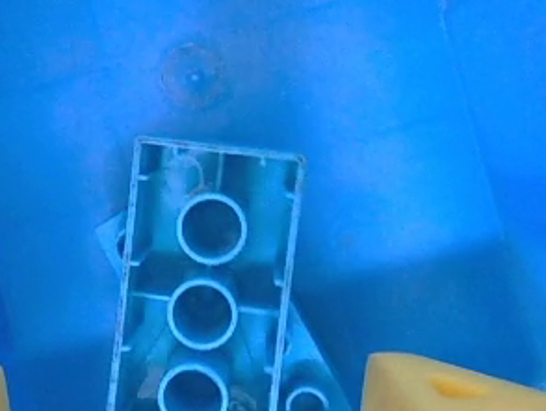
Tell which is farther away: the light-blue plastic brick at (203,311) or the spot at (400,333).
a) the light-blue plastic brick at (203,311)
b) the spot at (400,333)
=> b
The spot at (476,285) is how far from the camera?
a) 162.2 centimetres
b) 18.4 centimetres
c) 78.5 centimetres
d) 38.0 centimetres
=> b
Please identify which of the spot at (342,131) and the spot at (158,216) is nearest the camera.
a) the spot at (158,216)
b) the spot at (342,131)
=> a
which one closer to camera, the spot at (355,263) or the spot at (515,99)?
a) the spot at (355,263)
b) the spot at (515,99)
=> b
From the camera, how far is the spot at (168,6)?
a) 2.5 centimetres
b) 9.2 centimetres
c) 4.8 centimetres
d) 17.6 centimetres
=> d
Can you measure the spot at (158,216) to the spot at (342,131)?
a) 5.5 centimetres
b) 2.5 centimetres
c) 3.7 centimetres
d) 1.7 centimetres
=> a
how far is it the spot at (515,99) to the light-blue plastic brick at (203,311)
a) 13.0 centimetres
b) 7.4 centimetres
=> b
